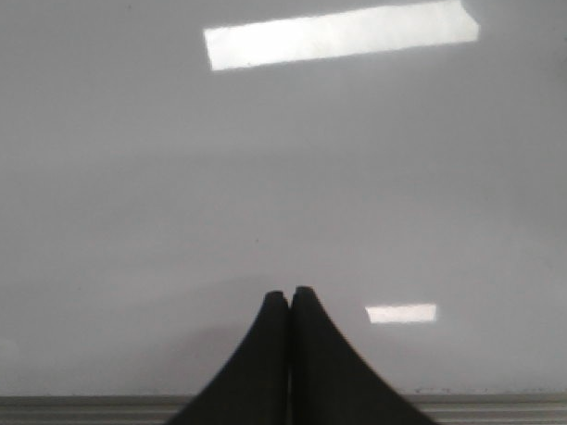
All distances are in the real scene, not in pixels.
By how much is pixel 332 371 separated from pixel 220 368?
12.3cm

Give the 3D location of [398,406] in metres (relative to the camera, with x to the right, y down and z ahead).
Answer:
(0.017, 0.028, 0.068)

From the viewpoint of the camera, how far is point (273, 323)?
9.4cm

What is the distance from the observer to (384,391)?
71mm

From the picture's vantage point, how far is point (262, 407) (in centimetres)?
6.7

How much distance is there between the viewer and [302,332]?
91 mm

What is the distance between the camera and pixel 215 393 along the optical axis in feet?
0.238

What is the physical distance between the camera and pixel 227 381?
0.076m

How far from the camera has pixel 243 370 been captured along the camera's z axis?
78 mm

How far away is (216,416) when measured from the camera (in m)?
0.065

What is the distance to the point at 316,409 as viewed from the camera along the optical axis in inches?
2.64

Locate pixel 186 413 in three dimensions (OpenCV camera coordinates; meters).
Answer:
(-0.014, 0.029, 0.067)

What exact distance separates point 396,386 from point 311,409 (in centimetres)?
14.9

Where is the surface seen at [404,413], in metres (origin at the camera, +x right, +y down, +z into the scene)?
(0.017, 0.028, 0.066)
